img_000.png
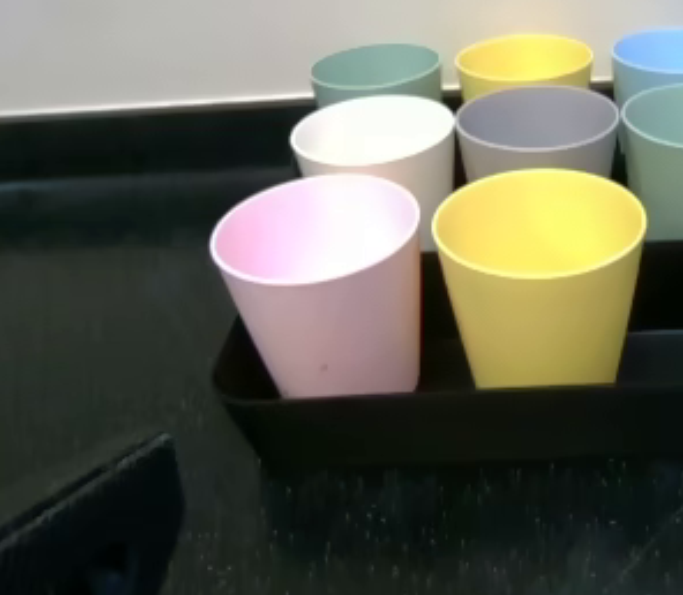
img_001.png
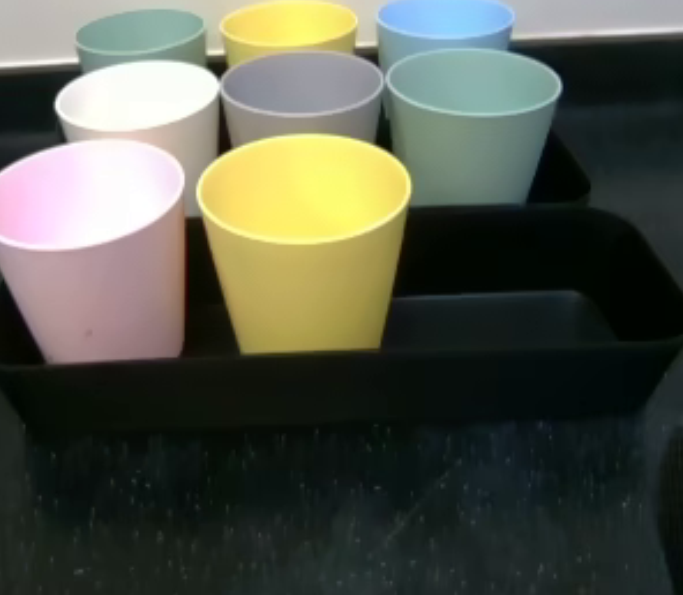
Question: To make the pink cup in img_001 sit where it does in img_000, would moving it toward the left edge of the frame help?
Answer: No.

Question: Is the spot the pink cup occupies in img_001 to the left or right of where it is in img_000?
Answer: Left.

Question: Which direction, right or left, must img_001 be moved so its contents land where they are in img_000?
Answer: Right.

